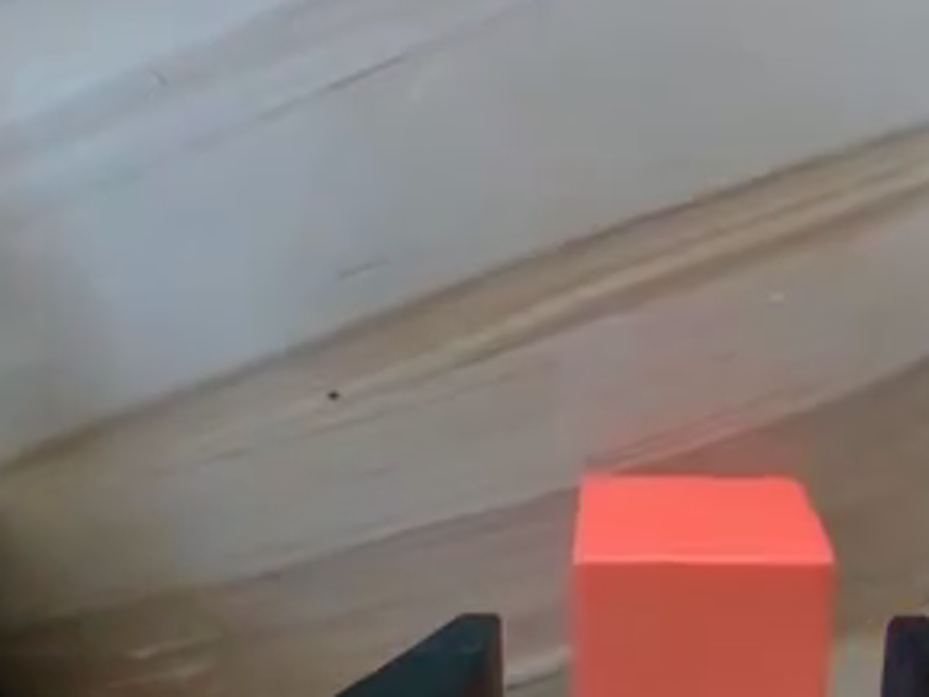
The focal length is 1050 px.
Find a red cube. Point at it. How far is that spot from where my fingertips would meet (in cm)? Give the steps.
Where the fingertips would meet: pixel (713, 670), depth: about 11.0 cm
Red cube: pixel (701, 617), depth: about 11.8 cm
Forward = object depth - fingertip depth = 11.8 - 11.0 = 0.8 cm
Right of the fingertips: about 0.0 cm
Down from the fingertips: about -0.4 cm
Total distance = sqrt(forward^2 + right^2 + down^2) = sqrt(0.8^2 + 0.0^2 + (-0.4)^2) = 0.9 cm
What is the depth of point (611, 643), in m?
0.119
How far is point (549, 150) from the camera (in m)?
0.134
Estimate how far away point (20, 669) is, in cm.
15.9
